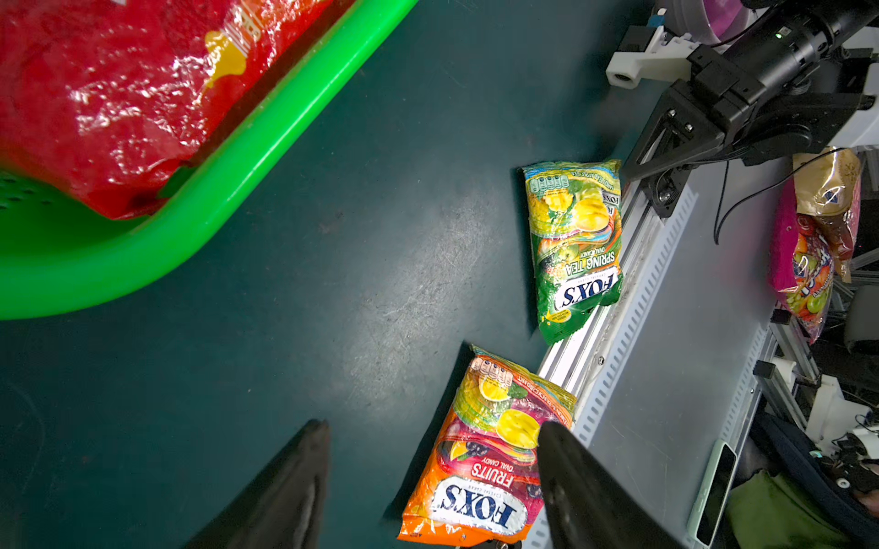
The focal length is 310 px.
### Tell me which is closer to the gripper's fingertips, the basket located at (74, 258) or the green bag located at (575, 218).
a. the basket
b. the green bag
a

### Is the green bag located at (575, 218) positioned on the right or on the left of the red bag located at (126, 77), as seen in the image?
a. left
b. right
b

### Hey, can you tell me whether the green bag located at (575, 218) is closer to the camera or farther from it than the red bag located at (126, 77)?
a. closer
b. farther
b

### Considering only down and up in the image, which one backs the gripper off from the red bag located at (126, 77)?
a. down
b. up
a

